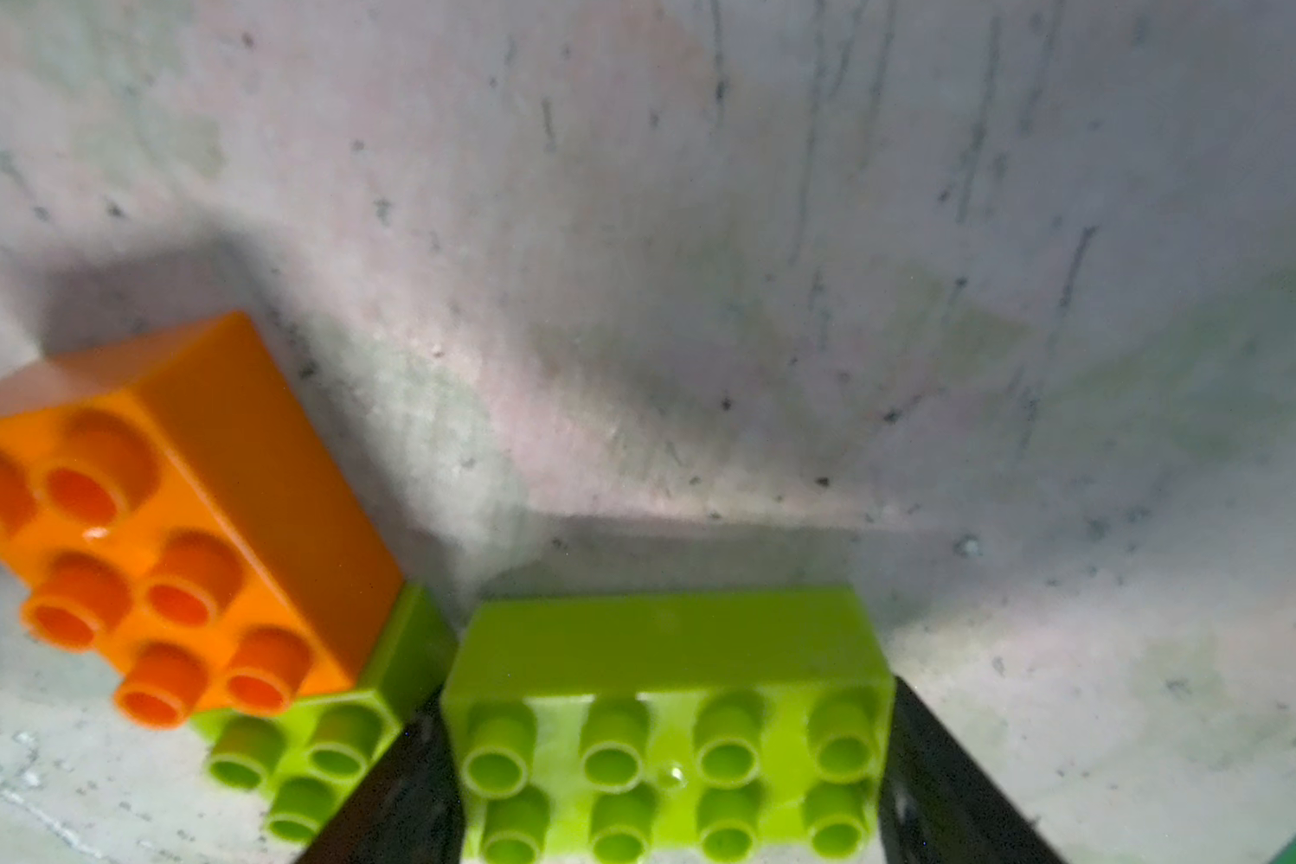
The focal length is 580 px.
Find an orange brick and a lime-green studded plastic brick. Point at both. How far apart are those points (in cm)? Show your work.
Orange brick: pixel (137, 469), depth ≈ 6.2 cm
Lime-green studded plastic brick: pixel (678, 721), depth ≈ 7.7 cm
Gap across the image ≈ 6.8 cm
Depth gap = 7.7 − 6.2 = 1.5 cm
Total distance = √(gap across the image² + depth gap²) = √(6.8² + 1.5²) = 7.0 cm
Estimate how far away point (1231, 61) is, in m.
0.062
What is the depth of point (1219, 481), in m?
0.087
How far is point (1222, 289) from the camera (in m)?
0.074
